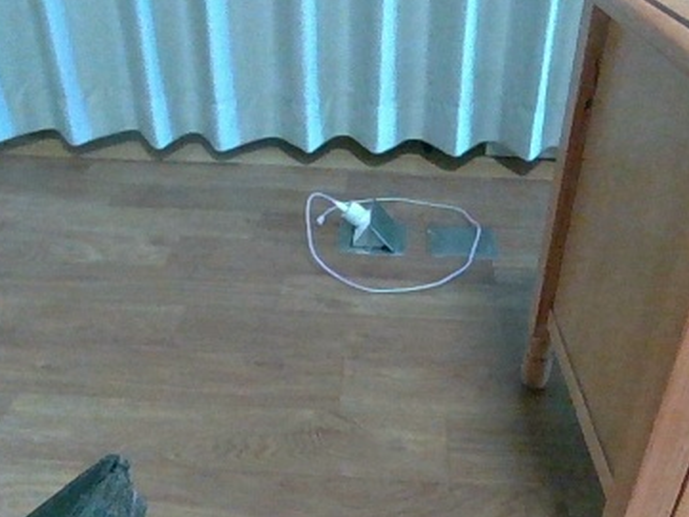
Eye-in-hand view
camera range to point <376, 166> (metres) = 1.63
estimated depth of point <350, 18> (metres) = 1.52
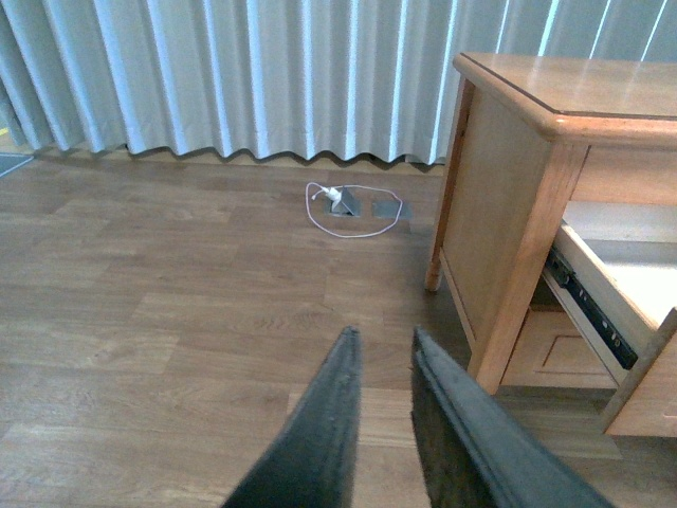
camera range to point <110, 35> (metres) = 1.36
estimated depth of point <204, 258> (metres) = 1.08
